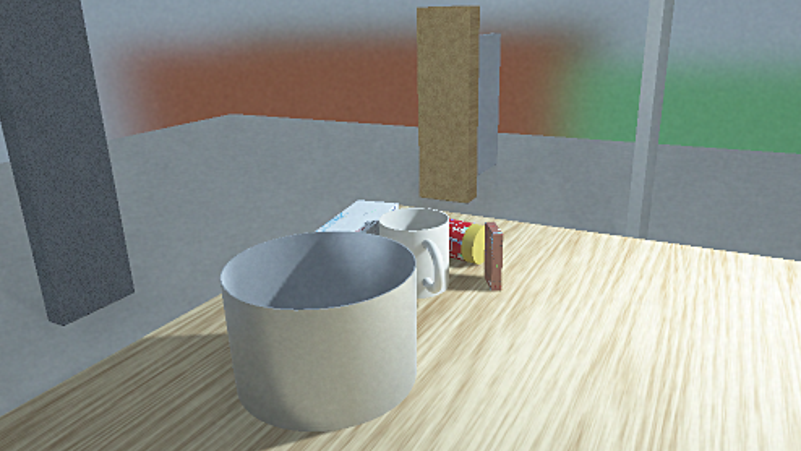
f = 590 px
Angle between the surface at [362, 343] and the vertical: 1 degree
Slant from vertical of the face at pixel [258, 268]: 0 degrees
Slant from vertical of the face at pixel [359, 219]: 90 degrees
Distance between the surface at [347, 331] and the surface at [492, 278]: 25.8 cm
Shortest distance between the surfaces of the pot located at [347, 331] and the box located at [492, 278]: 13.8 cm
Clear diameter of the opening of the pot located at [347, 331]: 14.8 cm
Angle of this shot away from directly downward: 70 degrees
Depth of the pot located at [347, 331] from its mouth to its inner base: 9.6 cm
